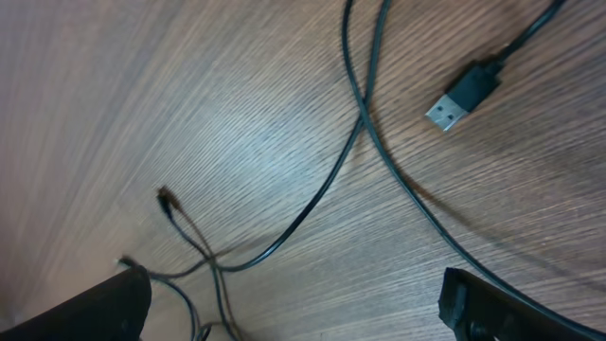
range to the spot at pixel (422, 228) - 16.4 centimetres.
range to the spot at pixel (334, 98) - 16.6 centimetres.
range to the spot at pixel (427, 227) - 16.2 centimetres.
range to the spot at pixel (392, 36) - 14.4 centimetres.
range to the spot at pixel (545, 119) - 12.6 centimetres.
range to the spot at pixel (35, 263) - 46.5 centimetres.
